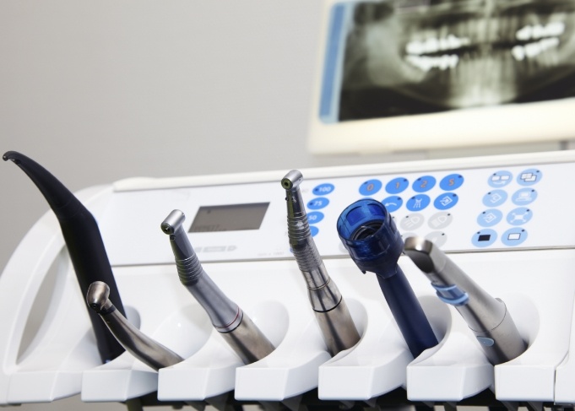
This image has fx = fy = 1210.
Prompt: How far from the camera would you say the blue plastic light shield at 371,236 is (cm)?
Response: It's about 73.4 centimeters away.

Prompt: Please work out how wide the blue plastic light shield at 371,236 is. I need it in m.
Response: Approximately 0.033 meters.

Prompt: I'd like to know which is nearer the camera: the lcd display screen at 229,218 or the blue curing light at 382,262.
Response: Pretty sure it's the blue curing light.

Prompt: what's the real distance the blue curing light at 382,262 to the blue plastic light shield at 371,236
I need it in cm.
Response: Close to 2.7 centimeters.

